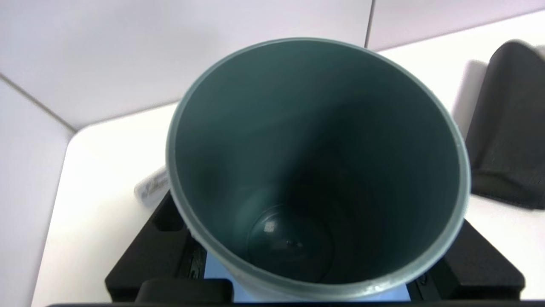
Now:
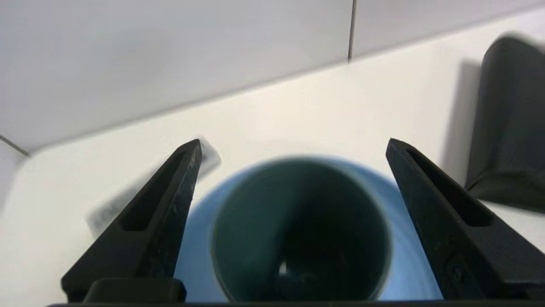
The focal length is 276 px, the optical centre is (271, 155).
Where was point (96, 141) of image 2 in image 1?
[134, 121]
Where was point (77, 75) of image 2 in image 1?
[121, 65]
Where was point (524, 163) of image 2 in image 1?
[505, 164]
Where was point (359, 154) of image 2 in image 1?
hidden
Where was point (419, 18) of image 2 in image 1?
[435, 15]
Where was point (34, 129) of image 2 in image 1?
[81, 109]
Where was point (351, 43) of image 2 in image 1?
[368, 37]
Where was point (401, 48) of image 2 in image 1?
[415, 42]
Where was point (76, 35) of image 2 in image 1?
[123, 31]
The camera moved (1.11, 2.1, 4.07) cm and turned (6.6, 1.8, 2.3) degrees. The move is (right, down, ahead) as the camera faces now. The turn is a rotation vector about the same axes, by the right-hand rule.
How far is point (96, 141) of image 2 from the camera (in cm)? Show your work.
Match in image 1: (134, 121)
Lens distortion: small
Corrected for the turn = (134, 121) rotated by (-6.6, -1.8, -2.3) degrees = (123, 158)
Parallax in x = 123 - 96 = 27 px
Pixels from centre = 123 - 271 = -148 px
Depth = (focal length * move right - pixels from centre * move ahead) / parallax = (276 * 1.11 - (-148) * 4.07) / 27 = (306.36 - (-602.36)) / 27 = 908.72 / 27 = 33.7 cm
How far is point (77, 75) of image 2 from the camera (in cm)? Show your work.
Match in image 1: (121, 65)
Lens distortion: small
Corrected for the turn = (121, 65) rotated by (-6.6, -1.8, -2.3) degrees = (111, 104)
Parallax in x = 111 - 77 = 34 px
Pixels from centre = 111 - 271 = -160 px
Depth = (focal length * move right - pixels from centre * move ahead) / parallax = (276 * 1.11 - (-160) * 4.07) / 34 = (306.36 - (-651.2)) / 34 = 957.56 / 34 = 28.2 cm
